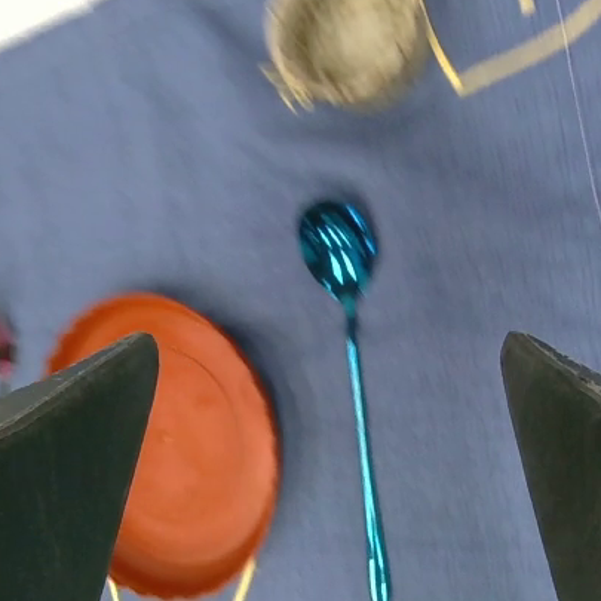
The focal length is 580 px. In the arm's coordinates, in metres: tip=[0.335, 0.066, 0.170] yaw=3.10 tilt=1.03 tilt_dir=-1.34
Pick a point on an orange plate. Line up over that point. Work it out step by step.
Orange plate: at (202, 499)
Going straight down, the gripper lands at: (452, 337)
Gap right in the picture ≈ -0.146 m
Gap up in the picture ≈ -0.094 m
Picture right, in the arm's axes = (cos(yaw), sin(yaw)) = (cos(3.10), sin(3.10)) = (-0.999, 0.042)
Picture up, in the arm's axes = (-sin(yaw), cos(yaw)) = (-0.042, -0.999)
Move = gap right × picture right + gap up × picture up = -0.146 × (-0.999, 0.042) + (-0.094) × (-0.042, -0.999) = (0.150, 0.088) m
Target = tip + move = (0.335, 0.066) + (0.150, 0.088) = (0.485, 0.154) m
Distance to move = √(0.150² + 0.088²) = 0.174 m
Lined up before moving (within 0.02 m)? 0.174 ≥ 0.02, so no
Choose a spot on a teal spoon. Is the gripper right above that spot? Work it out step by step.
Teal spoon: at (337, 241)
Going straight down, the gripper lands at: (452, 337)
Gap right in the picture ≈ -0.050 m
Gap up in the picture ≈ 0.046 m
Picture right, in the arm's axes = (cos(yaw), sin(yaw)) = (cos(3.10), sin(3.10)) = (-0.999, 0.042)
Picture up, in the arm's axes = (-sin(yaw), cos(yaw)) = (-0.042, -0.999)
Move = gap right × picture right + gap up × picture up = -0.050 × (-0.999, 0.042) + 0.046 × (-0.042, -0.999) = (0.048, -0.048) m
Target = tip + move = (0.335, 0.066) + (0.048, -0.048) = (0.383, 0.018) m
Distance to move = √(0.048² + (-0.048)²) = 0.068 m
Lined up (within 0.02 m)? 0.068 ≥ 0.02, so no
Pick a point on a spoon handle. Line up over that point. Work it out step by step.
Spoon handle: at (380, 592)
Going straight down, the gripper lands at: (452, 337)
Gap right in the picture ≈ -0.040 m
Gap up in the picture ≈ -0.129 m
Picture right, in the arm's axes = (cos(yaw), sin(yaw)) = (cos(3.10), sin(3.10)) = (-0.999, 0.042)
Picture up, in the arm's axes = (-sin(yaw), cos(yaw)) = (-0.042, -0.999)
Move = gap right × picture right + gap up × picture up = -0.040 × (-0.999, 0.042) + (-0.129) × (-0.042, -0.999) = (0.045, 0.127) m
Target = tip + move = (0.335, 0.066) + (0.045, 0.127) = (0.380, 0.193) m
Distance to move = √(0.045² + 0.127²) = 0.135 m
Lined up before moving (within 0.02 m)? 0.135 ≥ 0.02, so no
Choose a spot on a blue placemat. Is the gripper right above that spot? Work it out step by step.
Blue placemat: at (120, 152)
Going straight down, the gripper lands at: (452, 337)
Gap right in the picture ≈ -0.202 m
Gap up in the picture ≈ 0.111 m
Picture right, in the arm's axes = (cos(yaw), sin(yaw)) = (cos(3.10), sin(3.10)) = (-0.999, 0.042)
Picture up, in the arm's axes = (-sin(yaw), cos(yaw)) = (-0.042, -0.999)
Move = gap right × picture right + gap up × picture up = -0.202 × (-0.999, 0.042) + 0.111 × (-0.042, -0.999) = (0.197, -0.119) m
Target = tip + move = (0.335, 0.066) + (0.197, -0.119) = (0.532, -0.053) m
Distance to move = √(0.197² + (-0.119)²) = 0.230 m
Lined up (within 0.02 m)? 0.230 ≥ 0.02, so no
